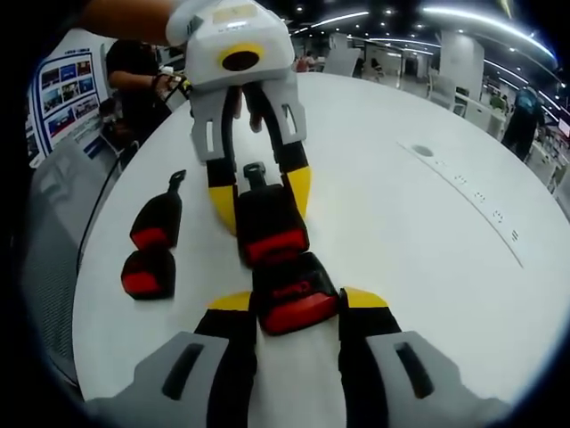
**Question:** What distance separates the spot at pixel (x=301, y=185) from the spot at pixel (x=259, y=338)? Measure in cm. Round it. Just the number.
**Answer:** 12

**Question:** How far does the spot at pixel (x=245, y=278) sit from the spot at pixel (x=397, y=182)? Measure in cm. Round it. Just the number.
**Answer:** 20

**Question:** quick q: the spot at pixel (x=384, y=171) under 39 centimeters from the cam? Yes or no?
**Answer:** yes

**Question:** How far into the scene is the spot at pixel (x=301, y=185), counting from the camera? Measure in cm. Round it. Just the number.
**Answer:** 16

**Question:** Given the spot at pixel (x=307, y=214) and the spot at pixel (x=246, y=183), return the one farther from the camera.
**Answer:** spot at pixel (x=246, y=183)

